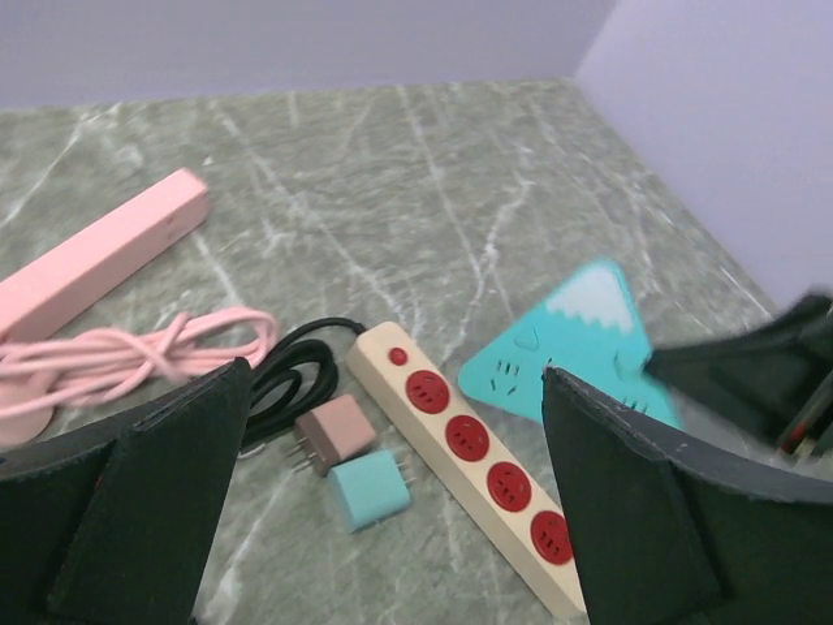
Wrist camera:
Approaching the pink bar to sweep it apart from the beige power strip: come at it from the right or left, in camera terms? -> Right
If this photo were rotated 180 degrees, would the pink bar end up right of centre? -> Yes
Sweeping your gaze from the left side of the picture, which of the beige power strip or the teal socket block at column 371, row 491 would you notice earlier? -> The teal socket block
